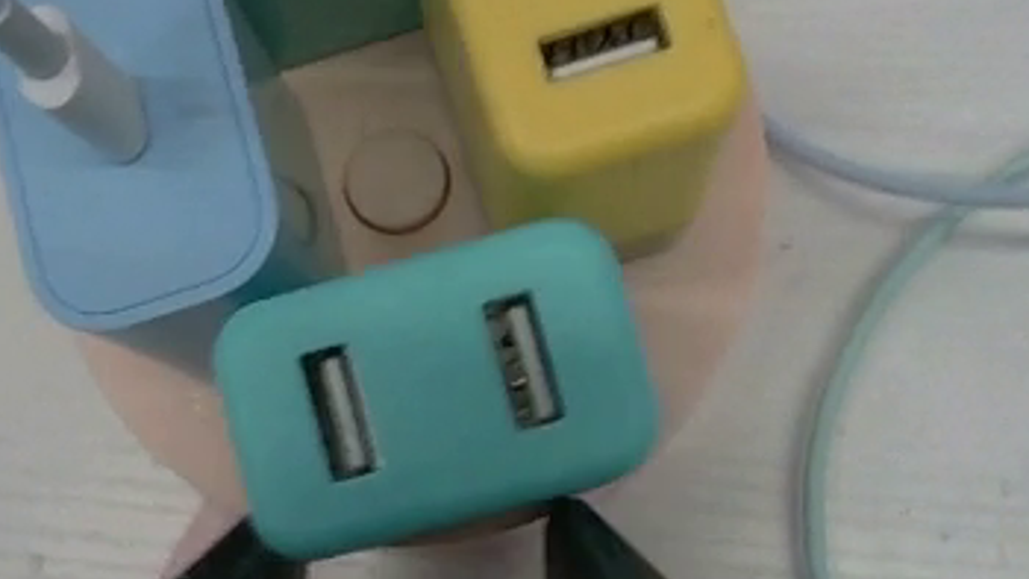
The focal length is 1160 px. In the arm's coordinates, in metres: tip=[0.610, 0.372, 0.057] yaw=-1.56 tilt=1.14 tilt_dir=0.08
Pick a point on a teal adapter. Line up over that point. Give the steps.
Teal adapter: pixel (465, 383)
Where the gripper would land: (424, 527)
Gap right in the picture: about 0.011 m
Gap up in the picture: about 0.008 m
Picture right, in the arm's axes = (cos(yaw), sin(yaw)) = (cos(-1.56), sin(-1.56)) = (0.011, -1.000)
Picture up, in the arm's axes = (-sin(yaw), cos(yaw)) = (1.000, 0.011)
Move = gap right * picture right + gap up * picture up = 0.011 * (0.011, -1.000) + 0.008 * (1.000, 0.011) = (0.008, -0.011) m
Goal = tip + move = (0.610, 0.372) + (0.008, -0.011) = (0.618, 0.361) m
Distance to move = sqrt(0.008^2 + (-0.011)^2) = 0.014 m
Lined up before the move (within 0.02 m)? 0.014 < 0.02, so yes
